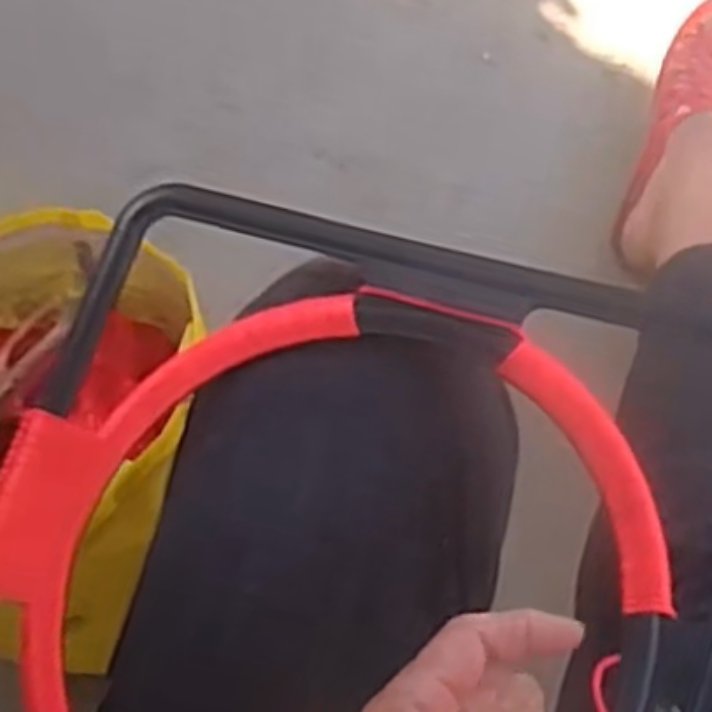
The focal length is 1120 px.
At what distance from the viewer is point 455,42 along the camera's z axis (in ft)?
3.559

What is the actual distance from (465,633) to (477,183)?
0.712m

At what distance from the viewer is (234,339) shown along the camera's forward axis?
0.504m

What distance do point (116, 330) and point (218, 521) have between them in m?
0.380

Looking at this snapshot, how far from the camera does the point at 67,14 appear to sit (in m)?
1.163

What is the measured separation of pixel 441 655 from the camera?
400 millimetres

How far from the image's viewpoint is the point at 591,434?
0.440 metres

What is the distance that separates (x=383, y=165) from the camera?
1063 mm

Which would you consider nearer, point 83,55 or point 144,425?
point 144,425

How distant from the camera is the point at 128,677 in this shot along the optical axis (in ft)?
1.583

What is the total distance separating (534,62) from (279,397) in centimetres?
68.6

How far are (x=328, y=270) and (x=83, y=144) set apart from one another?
67.9 centimetres

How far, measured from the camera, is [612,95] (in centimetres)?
104.6

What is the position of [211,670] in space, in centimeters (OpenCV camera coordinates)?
(-5.9, 13.0, 45.7)

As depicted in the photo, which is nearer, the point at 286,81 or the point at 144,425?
the point at 144,425

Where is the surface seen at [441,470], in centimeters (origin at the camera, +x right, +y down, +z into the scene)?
(3.7, 5.0, 48.3)

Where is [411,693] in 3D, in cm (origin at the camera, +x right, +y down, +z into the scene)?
(1.9, 12.1, 39.1)

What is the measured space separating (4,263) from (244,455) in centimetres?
39.4

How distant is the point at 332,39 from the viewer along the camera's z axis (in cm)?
107.8

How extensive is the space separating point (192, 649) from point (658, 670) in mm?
192
